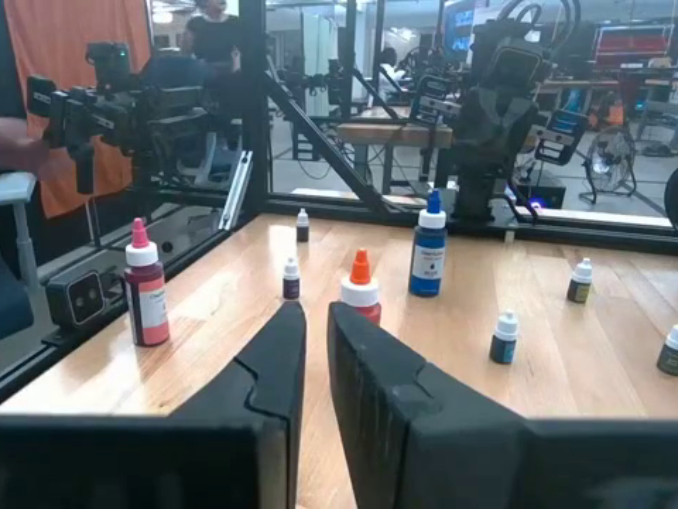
### Please say whether the red bottle at <144, 277> is narrow enough for gripper fingers that open to 0.062 m. Answer yes or no.
Yes.

### depth check: moving the blue bottle at <427, 259> to the orange-capped bottle at <358, 284>, does it go closer to the camera or farther from it?
Closer.

### The blue bottle at <427, 259> is fixed in place; which horizontal direction should the red bottle at <144, 277> be shifted to reach it?
Right.

### Toward which side of the frame must the orange-capped bottle at <358, 284> be moved to get to the red bottle at <144, 277>? Say left or right.
Left.

